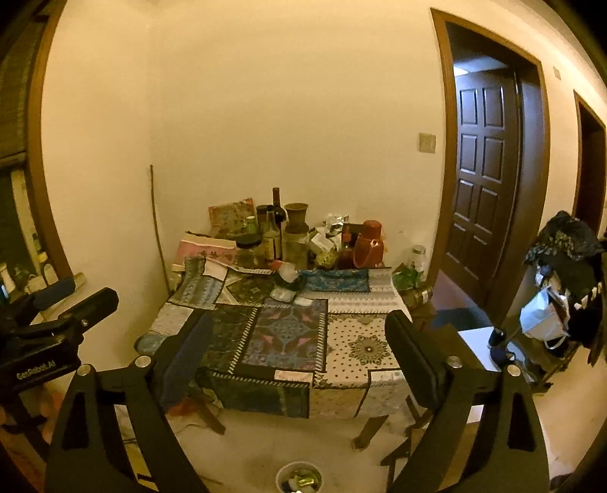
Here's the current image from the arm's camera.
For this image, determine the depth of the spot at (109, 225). It's about 79.0 centimeters away.
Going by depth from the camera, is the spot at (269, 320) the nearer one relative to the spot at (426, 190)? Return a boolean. true
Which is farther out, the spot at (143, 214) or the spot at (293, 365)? Looks like the spot at (143, 214).
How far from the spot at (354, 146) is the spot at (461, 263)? That's roughly 154.0 centimeters.
